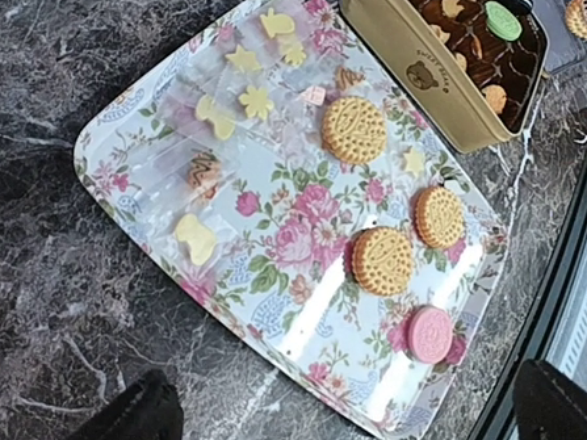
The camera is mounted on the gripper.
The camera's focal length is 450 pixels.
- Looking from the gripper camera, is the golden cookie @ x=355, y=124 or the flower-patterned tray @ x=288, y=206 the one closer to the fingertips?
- the flower-patterned tray
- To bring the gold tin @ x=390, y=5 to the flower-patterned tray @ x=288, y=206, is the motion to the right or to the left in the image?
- left
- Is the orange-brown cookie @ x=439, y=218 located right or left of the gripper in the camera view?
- right
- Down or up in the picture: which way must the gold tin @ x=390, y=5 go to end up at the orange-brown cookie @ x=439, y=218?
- down
